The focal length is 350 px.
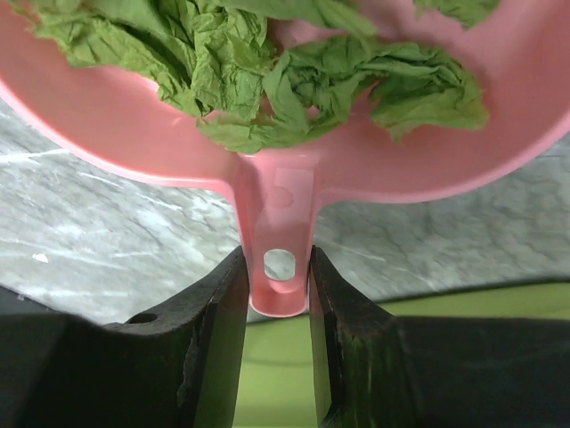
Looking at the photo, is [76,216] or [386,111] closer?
[386,111]

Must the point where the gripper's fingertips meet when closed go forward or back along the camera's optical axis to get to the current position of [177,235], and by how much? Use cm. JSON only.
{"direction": "forward", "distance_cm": 3.5}

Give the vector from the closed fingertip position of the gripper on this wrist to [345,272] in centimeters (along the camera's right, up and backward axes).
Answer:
(3.5, -1.5, -4.6)

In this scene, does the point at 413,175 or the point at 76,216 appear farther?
the point at 76,216

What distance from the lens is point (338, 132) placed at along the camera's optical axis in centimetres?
11.2

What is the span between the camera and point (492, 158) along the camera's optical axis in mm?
89

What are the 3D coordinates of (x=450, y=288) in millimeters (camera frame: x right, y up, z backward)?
(90, -43, -197)

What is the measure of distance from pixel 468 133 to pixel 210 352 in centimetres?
8.7

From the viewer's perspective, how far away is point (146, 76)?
0.096 m

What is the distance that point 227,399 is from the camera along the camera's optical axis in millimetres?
93

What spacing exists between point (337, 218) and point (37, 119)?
0.115 m

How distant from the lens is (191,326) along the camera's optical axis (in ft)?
0.223

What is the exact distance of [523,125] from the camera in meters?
0.084

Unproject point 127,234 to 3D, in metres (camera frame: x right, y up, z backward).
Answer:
(-0.088, -0.012, -0.188)

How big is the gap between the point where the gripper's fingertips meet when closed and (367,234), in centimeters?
4.6

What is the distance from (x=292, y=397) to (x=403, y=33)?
0.175 metres

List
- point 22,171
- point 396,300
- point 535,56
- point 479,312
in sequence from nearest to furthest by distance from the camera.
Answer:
point 535,56 → point 22,171 → point 479,312 → point 396,300

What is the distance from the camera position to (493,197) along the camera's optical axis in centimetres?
14.0

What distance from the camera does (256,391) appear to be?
0.200 metres

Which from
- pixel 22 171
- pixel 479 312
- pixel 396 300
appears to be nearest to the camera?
pixel 22 171

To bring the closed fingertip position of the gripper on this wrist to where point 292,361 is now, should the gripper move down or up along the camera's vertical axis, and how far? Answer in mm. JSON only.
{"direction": "down", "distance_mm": 70}

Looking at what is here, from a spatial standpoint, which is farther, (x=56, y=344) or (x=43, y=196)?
(x=43, y=196)

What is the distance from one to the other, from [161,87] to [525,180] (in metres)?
0.132

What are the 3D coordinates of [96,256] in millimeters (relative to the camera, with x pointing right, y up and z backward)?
(-117, -26, -209)

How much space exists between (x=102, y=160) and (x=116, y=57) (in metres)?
0.028

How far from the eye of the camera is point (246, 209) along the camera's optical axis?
12.3 cm

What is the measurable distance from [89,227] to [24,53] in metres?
0.115
